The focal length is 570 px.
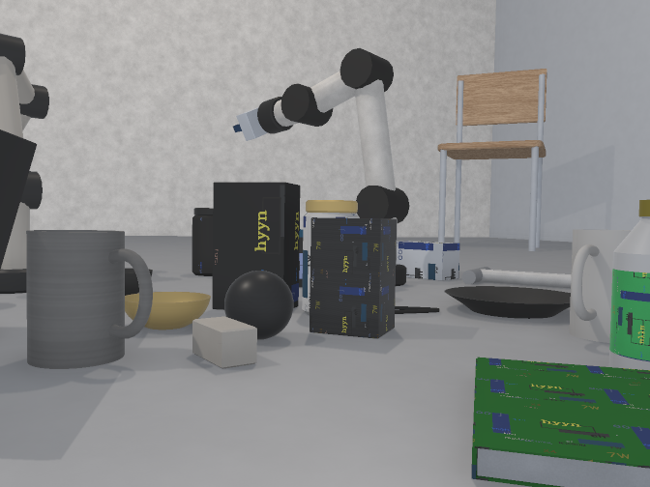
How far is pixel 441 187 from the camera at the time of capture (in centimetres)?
248.2

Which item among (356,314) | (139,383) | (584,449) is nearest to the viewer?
(584,449)

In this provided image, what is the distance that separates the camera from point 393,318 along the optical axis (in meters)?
0.609

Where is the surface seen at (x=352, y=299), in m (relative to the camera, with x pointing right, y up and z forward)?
(0.028, -0.056, 0.567)

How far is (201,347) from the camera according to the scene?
0.469 meters

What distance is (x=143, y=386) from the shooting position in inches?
15.45

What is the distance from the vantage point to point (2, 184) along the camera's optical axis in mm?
530

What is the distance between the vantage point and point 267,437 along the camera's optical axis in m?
0.304

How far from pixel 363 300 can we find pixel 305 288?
137mm

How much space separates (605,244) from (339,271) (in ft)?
0.866

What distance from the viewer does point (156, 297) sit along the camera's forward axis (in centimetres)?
64.4

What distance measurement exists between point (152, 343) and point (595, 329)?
1.417ft

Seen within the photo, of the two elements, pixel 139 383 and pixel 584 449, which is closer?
pixel 584 449

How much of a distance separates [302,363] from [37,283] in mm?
213

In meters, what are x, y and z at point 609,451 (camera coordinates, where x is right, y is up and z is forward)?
(0.127, -0.093, 0.252)

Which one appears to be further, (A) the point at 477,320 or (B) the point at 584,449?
(A) the point at 477,320

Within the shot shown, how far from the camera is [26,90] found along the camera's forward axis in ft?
3.235
